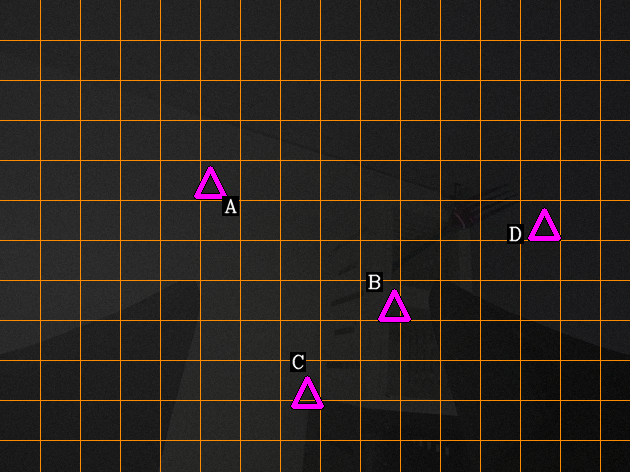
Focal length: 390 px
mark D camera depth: 46 cm
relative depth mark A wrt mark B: 11 cm
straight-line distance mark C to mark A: 26 cm
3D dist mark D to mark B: 25 cm
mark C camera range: 41 cm
